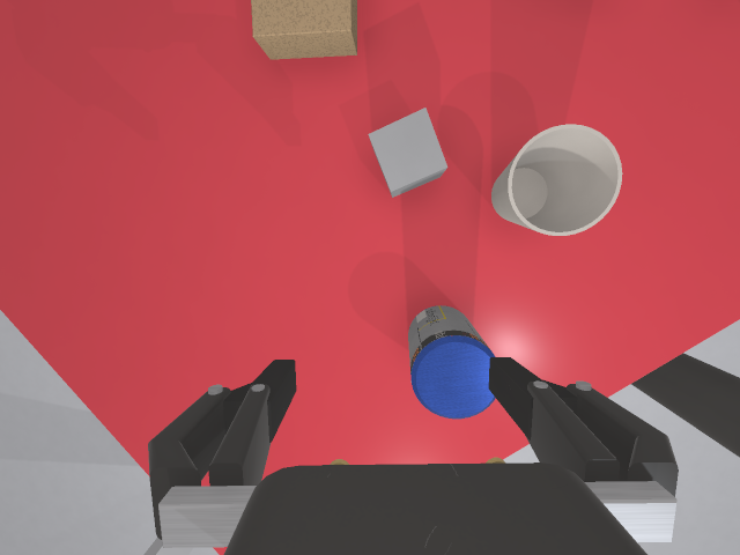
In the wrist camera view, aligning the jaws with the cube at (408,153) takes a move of 3 cm to the right and 14 cm up.
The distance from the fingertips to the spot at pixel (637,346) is 35 cm.
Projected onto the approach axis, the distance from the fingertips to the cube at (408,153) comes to 16 cm.
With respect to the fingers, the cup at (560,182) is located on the right.
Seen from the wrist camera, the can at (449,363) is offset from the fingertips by 5 cm to the right.
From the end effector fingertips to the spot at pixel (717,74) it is 43 cm.
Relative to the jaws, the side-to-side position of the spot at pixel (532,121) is 16 cm to the right.
